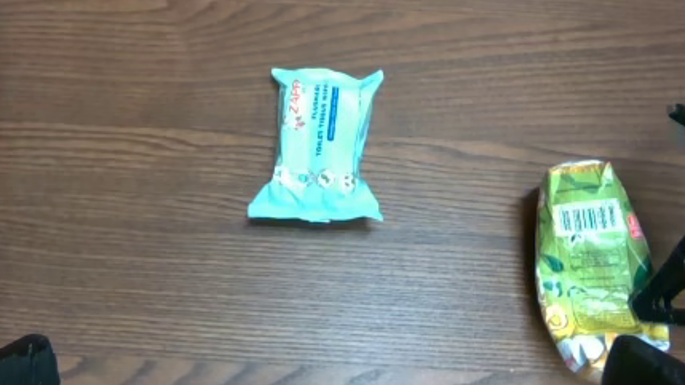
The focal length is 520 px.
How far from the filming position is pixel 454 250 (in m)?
0.359

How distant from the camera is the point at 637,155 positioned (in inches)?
15.68

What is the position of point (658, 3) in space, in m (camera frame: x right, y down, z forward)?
(0.277, -0.166, 0.459)

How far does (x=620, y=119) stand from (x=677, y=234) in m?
0.096

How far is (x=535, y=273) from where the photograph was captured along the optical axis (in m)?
0.348

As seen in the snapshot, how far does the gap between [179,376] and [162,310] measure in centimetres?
4.2

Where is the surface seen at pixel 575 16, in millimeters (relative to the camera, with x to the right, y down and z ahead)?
(199, -151, 446)

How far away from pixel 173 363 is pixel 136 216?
0.102m

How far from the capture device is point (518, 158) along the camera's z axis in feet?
1.279

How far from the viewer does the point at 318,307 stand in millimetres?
338

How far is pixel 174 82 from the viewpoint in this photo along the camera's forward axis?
39.4cm

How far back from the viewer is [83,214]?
0.349 meters

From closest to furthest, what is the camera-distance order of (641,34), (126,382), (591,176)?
(126,382)
(591,176)
(641,34)

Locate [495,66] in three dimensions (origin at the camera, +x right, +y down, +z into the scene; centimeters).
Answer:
(12.3, -10.2, 42.1)

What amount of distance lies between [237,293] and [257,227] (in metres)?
0.046

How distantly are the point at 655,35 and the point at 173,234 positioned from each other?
0.424 m

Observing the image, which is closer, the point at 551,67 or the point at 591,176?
the point at 591,176

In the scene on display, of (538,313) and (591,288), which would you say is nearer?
(591,288)

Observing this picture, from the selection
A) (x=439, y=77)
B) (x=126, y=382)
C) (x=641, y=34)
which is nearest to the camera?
(x=126, y=382)

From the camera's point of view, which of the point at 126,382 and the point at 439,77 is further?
the point at 439,77

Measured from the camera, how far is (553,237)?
331 millimetres

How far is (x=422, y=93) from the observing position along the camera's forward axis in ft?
1.331

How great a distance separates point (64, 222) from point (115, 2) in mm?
194
